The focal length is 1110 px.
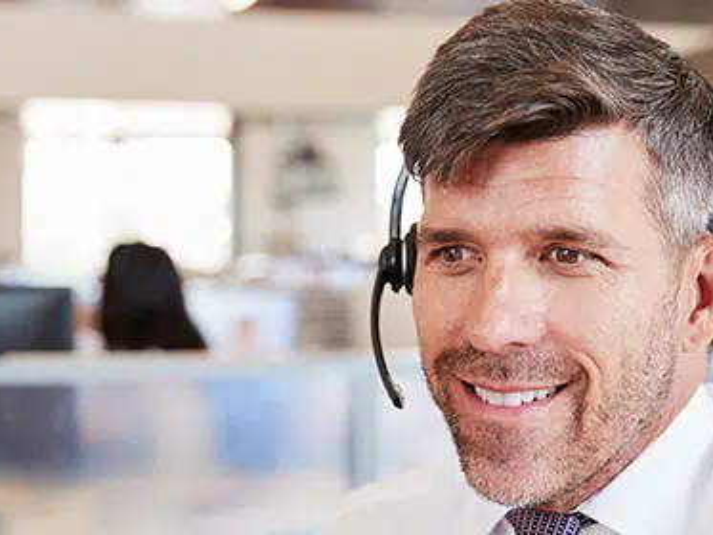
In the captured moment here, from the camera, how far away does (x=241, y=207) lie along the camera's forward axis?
12.8m

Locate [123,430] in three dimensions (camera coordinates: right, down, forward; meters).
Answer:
(-0.46, 0.32, 2.20)

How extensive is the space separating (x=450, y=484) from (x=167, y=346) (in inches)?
99.8

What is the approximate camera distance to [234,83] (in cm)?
966

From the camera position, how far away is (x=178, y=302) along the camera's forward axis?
3590mm

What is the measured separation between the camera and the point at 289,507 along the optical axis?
226cm

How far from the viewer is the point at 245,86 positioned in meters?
9.70

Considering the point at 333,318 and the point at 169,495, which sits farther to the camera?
the point at 333,318

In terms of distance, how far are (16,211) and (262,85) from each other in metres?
4.14

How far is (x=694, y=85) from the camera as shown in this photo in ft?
2.85

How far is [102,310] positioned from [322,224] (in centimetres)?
948

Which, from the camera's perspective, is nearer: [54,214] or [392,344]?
[392,344]

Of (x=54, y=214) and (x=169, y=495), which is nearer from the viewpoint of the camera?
(x=169, y=495)

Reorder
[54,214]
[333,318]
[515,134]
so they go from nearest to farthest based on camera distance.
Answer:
[515,134] < [333,318] < [54,214]

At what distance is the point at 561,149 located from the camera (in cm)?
82

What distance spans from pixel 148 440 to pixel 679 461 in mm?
1470

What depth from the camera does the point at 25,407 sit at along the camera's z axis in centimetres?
217

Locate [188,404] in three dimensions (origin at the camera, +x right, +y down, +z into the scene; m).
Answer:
(-0.33, 0.27, 2.20)

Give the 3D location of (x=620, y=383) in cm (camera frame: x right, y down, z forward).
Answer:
(20, 9, 83)

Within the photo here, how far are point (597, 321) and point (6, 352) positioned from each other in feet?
7.06

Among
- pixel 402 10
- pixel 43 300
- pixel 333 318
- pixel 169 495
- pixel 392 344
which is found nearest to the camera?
pixel 169 495

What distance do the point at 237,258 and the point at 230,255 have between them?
0.22 m

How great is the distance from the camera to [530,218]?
2.69ft
